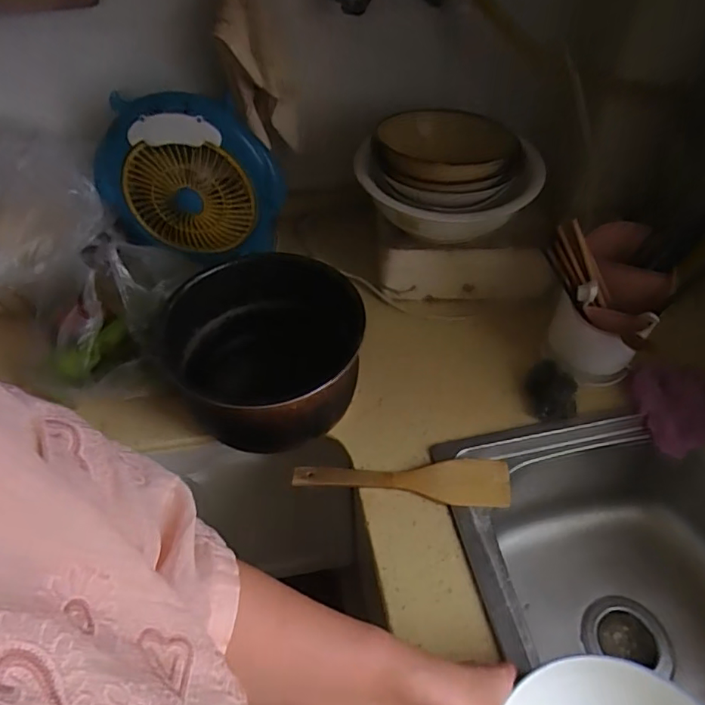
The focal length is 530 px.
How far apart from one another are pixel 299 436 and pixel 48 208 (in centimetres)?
41.5

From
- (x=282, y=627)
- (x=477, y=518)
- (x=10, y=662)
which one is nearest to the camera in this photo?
(x=10, y=662)

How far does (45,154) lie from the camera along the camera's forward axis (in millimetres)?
684

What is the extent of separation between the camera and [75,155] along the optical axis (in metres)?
0.698

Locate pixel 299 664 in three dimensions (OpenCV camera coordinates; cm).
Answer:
(-3.4, 20.0, 34.3)

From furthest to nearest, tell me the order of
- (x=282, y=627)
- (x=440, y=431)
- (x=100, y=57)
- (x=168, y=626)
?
(x=100, y=57) → (x=440, y=431) → (x=282, y=627) → (x=168, y=626)

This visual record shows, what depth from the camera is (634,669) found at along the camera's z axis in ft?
1.396

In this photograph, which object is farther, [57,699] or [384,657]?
[384,657]

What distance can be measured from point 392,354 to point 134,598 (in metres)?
0.522

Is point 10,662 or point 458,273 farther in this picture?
point 458,273

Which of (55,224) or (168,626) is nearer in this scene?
(168,626)

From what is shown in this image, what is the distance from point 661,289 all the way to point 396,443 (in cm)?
34.6

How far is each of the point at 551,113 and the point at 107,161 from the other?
2.617ft

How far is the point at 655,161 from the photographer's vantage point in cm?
96.4

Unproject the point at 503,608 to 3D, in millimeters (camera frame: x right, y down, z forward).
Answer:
(150, 255, 528)

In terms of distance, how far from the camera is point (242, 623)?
1.095ft

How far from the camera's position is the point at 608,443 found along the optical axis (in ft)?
2.147

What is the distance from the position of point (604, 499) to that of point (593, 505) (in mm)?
16

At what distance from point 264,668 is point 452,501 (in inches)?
12.06

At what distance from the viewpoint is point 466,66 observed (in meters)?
0.789

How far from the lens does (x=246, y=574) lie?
1.162 ft

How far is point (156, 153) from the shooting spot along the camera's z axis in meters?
0.693

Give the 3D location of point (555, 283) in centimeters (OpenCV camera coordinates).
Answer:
(28.7, -9.8, 74.8)
